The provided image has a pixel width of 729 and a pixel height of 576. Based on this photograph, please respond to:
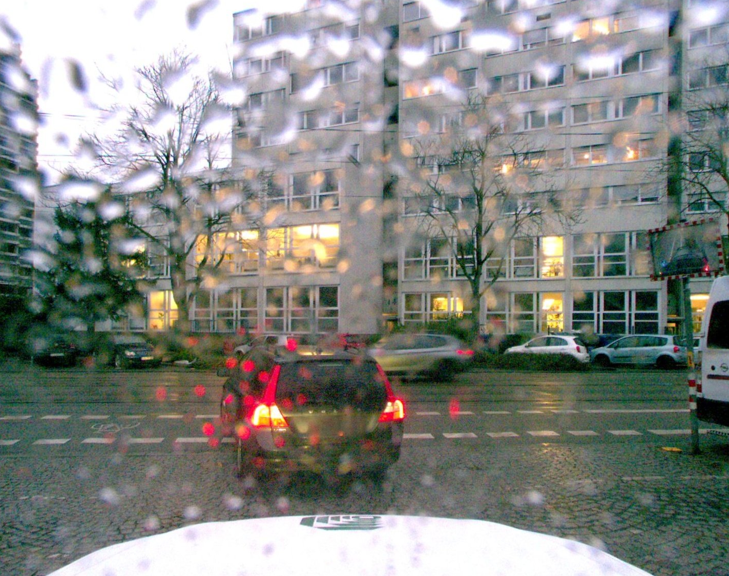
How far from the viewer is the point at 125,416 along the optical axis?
29.1ft

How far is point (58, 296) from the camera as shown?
79.4ft

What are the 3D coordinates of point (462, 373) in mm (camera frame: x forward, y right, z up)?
(15501, 3007, -2644)

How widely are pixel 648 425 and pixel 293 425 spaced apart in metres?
7.05

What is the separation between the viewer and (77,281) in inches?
915

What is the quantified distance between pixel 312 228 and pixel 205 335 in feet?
30.8

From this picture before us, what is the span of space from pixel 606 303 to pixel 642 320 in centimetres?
484

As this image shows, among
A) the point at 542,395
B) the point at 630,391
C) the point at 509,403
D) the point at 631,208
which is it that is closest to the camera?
the point at 509,403

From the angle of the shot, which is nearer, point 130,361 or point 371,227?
point 130,361

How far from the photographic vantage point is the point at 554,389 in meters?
13.5

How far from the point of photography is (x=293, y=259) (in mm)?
34543

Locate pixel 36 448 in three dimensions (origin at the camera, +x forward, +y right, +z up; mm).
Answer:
(6746, -4752, -2274)

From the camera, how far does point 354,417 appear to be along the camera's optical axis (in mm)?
5091

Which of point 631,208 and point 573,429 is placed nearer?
point 573,429

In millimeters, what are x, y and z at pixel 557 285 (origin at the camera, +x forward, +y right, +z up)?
(33993, 12731, 82)

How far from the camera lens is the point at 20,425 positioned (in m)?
8.10

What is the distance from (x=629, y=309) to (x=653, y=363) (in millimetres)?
10746

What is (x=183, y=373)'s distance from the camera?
17.7 meters

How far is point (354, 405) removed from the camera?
5108 mm

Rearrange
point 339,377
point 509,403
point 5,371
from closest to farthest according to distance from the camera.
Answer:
point 339,377 < point 509,403 < point 5,371

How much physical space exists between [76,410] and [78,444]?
275cm

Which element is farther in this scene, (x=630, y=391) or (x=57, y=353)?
(x=57, y=353)

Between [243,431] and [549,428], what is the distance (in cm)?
574
